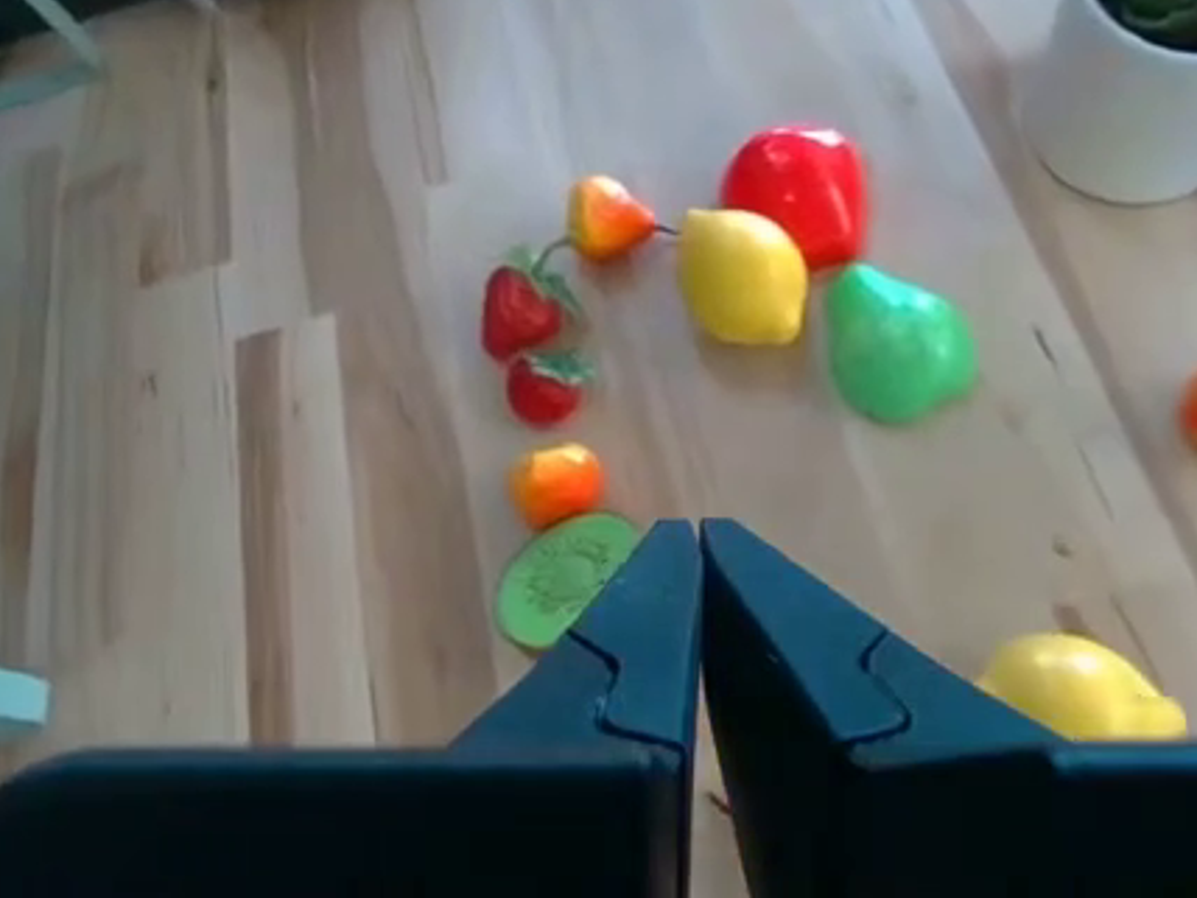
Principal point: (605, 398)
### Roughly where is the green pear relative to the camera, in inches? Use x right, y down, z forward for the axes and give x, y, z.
(3.7, -0.9, 12.1)

